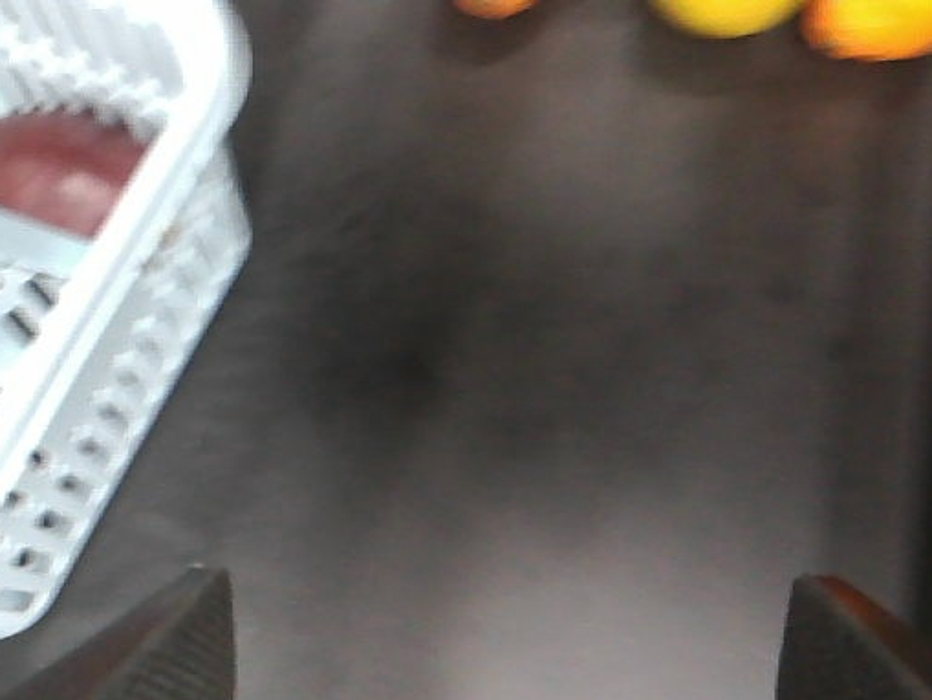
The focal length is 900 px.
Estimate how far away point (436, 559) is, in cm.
41.8
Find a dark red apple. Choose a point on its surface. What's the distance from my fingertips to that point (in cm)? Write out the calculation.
Where the fingertips would meet: pixel (519, 633), depth ≈ 12.0 cm
Dark red apple: pixel (59, 165), depth ≈ 38.2 cm
Forward = object depth - fingertip depth = 38.2 - 12.0 = 26.2 cm
Right of the fingertips ≈ -19.3 cm
Down from the fingertips ≈ -13.1 cm
Straight-line distance = √(forward² + right² + down²) = √(26.2² + (-19.3)² + (-13.1)²) = 35.1 cm
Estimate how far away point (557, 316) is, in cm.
45.9
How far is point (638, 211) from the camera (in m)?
0.481
